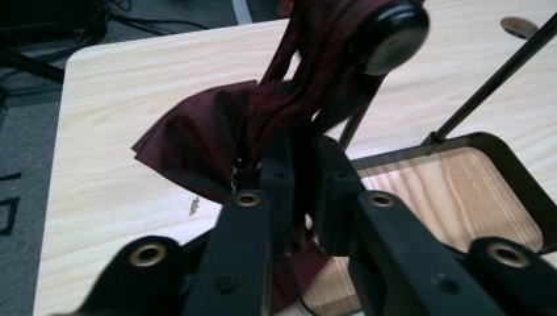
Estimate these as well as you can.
Would you say the table @ (x=118, y=92) lies more than 40cm from where the camera is? True or false?
False
Would you say the wood-floored tray @ (x=485, y=141) lies more than 10cm from where the camera is? True or false?
True
Would you say point (x=339, y=224) lies more than 4.2cm from where the camera is? True or false?
True
Would you say point (x=25, y=275) lies more than 30cm from where the camera is? True or false?
True
